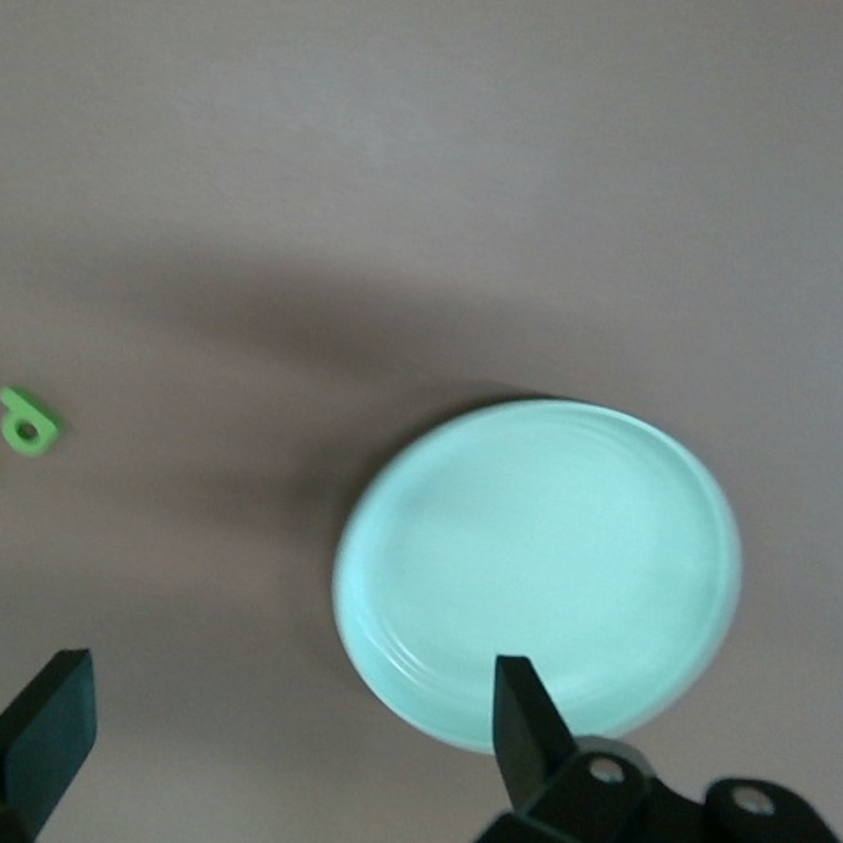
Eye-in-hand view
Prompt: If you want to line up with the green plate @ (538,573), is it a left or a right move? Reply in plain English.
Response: It's right for the green plate @ (538,573).

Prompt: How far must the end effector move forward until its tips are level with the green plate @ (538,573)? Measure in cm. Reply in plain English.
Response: That'd be 19 centimeters.

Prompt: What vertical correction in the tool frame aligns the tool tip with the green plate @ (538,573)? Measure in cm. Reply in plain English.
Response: Move 4 centimeters down.

